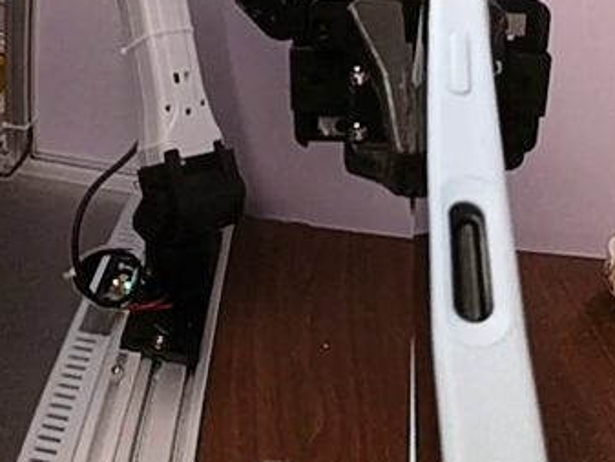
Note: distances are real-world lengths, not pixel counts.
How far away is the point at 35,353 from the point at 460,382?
1.648ft

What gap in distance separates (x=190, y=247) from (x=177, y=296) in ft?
0.182

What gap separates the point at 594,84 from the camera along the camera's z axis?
27.75 inches

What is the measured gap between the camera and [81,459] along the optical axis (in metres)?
0.419

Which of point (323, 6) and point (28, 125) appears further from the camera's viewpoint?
point (28, 125)

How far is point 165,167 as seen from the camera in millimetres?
492

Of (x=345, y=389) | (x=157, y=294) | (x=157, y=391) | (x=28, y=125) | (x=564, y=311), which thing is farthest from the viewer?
(x=28, y=125)

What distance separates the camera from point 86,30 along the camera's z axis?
67.6 centimetres

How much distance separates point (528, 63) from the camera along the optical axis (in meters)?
0.229

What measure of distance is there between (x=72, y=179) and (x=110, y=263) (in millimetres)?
173

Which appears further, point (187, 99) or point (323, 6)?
point (187, 99)

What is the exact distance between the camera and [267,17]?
1.121 feet

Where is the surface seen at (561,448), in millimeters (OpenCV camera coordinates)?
(215, 196, 490)

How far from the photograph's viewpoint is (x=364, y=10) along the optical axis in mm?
200

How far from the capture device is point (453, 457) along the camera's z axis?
6.2cm

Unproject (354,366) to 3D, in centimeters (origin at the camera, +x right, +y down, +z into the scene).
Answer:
(4.1, 12.3, 55.5)

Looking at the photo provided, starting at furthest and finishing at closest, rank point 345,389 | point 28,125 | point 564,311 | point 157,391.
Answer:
1. point 28,125
2. point 564,311
3. point 345,389
4. point 157,391

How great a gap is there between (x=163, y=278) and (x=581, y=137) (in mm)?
543

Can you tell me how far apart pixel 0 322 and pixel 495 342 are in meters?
0.539

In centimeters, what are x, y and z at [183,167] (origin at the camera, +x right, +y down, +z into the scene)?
(-10.1, -5.0, 49.7)

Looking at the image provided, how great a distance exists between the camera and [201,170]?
19.99 inches

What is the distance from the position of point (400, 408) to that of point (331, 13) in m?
0.388

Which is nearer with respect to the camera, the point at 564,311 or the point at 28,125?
the point at 564,311
